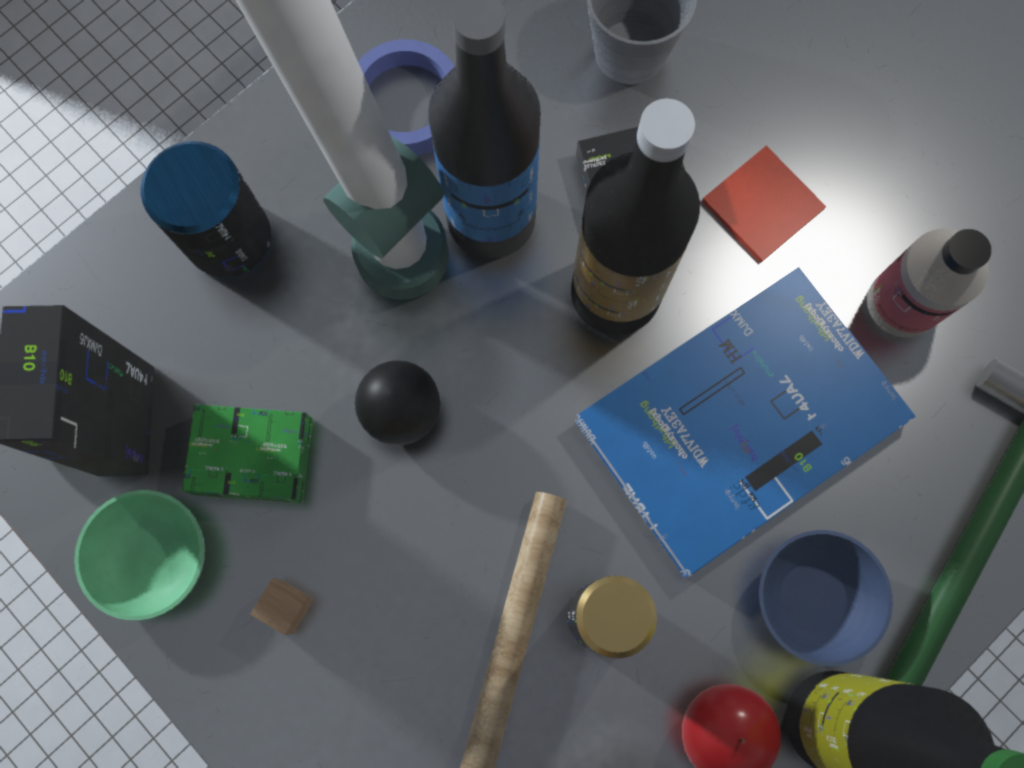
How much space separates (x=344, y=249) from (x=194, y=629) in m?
0.33

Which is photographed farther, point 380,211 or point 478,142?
point 380,211

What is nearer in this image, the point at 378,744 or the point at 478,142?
the point at 478,142

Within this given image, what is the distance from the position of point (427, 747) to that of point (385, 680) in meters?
0.06

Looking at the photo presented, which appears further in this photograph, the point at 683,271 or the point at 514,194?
the point at 683,271

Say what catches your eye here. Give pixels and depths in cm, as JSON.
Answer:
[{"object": "cube", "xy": [282, 606], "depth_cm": 77.4}, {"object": "bowl", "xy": [139, 555], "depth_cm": 81.0}]

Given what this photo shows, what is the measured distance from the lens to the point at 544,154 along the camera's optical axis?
88.7 centimetres

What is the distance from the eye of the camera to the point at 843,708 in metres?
0.67

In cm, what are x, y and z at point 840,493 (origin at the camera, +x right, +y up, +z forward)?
(26.3, -8.8, 82.2)

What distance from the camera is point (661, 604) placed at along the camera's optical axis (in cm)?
80.4

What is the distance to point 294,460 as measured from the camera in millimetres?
800

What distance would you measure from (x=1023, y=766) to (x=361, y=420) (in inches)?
19.39

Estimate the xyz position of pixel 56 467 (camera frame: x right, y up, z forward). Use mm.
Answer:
(-367, -67, 829)

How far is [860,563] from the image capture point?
0.79 meters

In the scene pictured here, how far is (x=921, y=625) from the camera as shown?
77.9 centimetres

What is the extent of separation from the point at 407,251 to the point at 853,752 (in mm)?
469

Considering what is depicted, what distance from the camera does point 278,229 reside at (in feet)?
2.86

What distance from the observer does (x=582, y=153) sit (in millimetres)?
857
